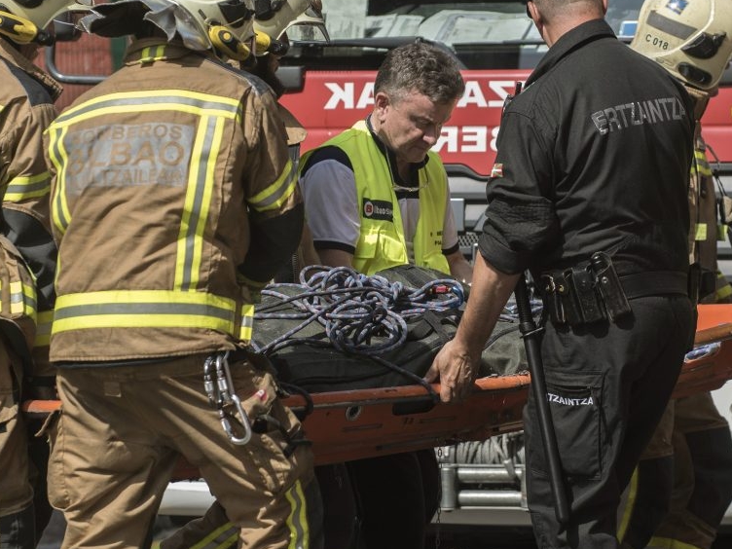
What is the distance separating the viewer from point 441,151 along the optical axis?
42.4 ft

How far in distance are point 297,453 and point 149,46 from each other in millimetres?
1040

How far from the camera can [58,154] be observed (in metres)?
9.37

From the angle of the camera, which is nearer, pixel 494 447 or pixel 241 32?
pixel 241 32

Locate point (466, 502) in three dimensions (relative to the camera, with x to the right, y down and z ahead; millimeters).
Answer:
(321, 728, 12634)

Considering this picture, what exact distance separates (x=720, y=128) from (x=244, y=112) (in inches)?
144

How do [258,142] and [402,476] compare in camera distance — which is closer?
[258,142]

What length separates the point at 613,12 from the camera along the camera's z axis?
12907mm

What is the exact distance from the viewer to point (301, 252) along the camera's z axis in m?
11.4

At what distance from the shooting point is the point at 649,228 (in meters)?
9.97

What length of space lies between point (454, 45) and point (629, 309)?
340cm

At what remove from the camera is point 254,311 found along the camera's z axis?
998 centimetres

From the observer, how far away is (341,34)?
43.8 feet

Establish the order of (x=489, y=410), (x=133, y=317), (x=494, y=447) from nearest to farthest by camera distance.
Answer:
1. (x=133, y=317)
2. (x=489, y=410)
3. (x=494, y=447)

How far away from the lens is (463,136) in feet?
42.2

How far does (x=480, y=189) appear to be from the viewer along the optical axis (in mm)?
12831

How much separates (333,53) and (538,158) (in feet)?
11.4

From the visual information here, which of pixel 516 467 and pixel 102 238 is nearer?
pixel 102 238

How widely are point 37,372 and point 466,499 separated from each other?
289 cm

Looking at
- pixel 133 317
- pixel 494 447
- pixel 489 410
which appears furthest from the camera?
pixel 494 447

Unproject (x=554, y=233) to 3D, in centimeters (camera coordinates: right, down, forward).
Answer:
(47, -10, 991)

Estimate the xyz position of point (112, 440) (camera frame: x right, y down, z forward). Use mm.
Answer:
(-593, 388, 9285)

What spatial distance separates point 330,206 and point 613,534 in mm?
1890
